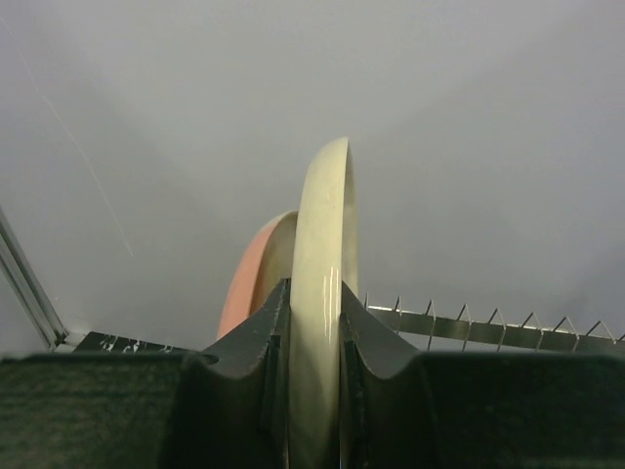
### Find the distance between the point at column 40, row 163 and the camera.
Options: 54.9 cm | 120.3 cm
54.9 cm

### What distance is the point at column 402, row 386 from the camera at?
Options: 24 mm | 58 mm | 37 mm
37 mm

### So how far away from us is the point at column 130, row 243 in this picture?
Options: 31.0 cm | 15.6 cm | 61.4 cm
61.4 cm

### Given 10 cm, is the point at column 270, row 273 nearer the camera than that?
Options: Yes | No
No

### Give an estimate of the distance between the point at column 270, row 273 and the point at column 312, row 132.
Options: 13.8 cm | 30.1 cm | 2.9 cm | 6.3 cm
30.1 cm

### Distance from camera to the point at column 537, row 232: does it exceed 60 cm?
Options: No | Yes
No

